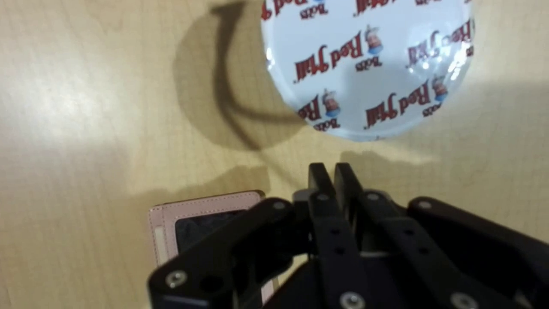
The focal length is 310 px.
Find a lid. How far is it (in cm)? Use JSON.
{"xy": [369, 57], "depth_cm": 13.6}
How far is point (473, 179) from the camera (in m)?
0.239
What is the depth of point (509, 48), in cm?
22.9
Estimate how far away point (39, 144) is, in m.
0.211
